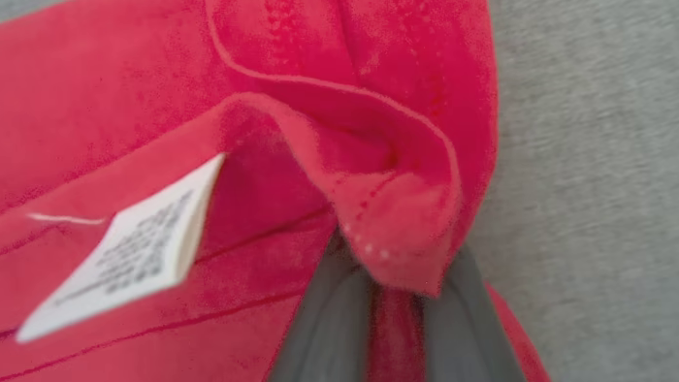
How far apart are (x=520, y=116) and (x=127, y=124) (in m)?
0.085

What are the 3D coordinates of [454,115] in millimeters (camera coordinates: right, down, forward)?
(23, -15, 92)

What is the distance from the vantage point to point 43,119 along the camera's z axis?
0.374 feet

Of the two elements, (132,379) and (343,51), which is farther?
(132,379)

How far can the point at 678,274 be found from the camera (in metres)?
0.093

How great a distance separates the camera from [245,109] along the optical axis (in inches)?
3.89

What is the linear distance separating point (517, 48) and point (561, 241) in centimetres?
4.2

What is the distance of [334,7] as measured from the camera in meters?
0.094

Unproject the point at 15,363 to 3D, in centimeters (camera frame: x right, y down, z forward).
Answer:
(-7.0, 3.7, 11.9)

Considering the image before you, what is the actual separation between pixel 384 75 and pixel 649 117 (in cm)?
5.7

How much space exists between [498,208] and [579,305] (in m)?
0.026

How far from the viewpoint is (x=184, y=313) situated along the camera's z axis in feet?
0.364

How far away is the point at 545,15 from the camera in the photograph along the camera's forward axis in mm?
95

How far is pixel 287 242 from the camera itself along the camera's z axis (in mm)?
103

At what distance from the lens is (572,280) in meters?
0.098

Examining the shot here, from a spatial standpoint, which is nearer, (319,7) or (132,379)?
(319,7)

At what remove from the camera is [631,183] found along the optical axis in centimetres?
9.3

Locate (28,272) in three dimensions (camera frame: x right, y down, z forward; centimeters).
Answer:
(-6.6, 1.7, 11.5)

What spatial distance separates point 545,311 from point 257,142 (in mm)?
70
